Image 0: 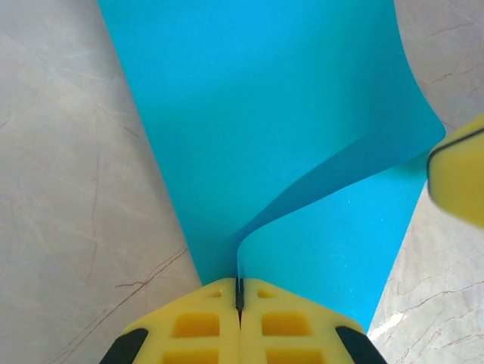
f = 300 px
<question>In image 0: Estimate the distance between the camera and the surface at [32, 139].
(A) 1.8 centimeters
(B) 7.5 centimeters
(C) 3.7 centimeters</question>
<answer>B</answer>
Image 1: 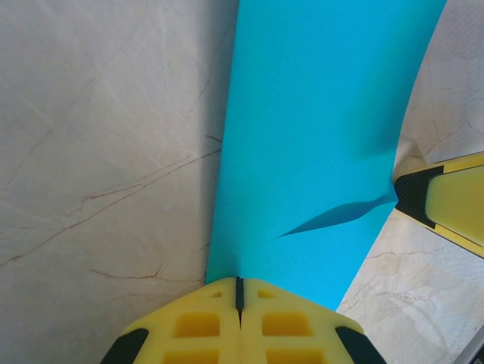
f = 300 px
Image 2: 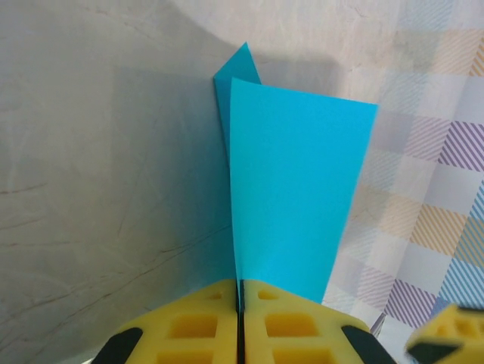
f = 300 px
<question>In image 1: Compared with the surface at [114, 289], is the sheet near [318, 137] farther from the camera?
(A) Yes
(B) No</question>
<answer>A</answer>
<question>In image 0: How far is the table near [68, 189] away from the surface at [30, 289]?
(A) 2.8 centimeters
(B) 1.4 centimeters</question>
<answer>A</answer>
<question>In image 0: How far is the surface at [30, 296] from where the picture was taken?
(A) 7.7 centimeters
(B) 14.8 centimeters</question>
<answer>A</answer>
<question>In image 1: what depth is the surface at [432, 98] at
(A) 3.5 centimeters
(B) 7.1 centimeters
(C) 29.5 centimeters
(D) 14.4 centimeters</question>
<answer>D</answer>
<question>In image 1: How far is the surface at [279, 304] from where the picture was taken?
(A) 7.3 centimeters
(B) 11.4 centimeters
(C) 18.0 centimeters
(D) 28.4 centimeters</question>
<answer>A</answer>
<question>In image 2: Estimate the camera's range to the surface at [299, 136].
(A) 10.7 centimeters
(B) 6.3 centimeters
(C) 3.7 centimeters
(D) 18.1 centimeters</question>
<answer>A</answer>
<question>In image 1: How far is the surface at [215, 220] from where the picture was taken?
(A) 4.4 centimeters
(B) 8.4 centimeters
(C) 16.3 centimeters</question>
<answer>B</answer>
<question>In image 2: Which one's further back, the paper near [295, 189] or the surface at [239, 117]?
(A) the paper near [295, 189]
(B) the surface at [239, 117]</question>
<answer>A</answer>
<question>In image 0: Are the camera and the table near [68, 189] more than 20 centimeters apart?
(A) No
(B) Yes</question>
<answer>A</answer>
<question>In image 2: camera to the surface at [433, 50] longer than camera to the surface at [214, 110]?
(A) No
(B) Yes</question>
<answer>B</answer>
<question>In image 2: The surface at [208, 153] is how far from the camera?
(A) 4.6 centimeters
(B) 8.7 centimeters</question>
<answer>B</answer>
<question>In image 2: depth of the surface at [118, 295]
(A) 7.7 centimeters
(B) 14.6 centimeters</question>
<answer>A</answer>
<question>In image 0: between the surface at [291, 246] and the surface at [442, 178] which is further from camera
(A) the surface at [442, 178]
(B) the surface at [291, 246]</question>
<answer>B</answer>
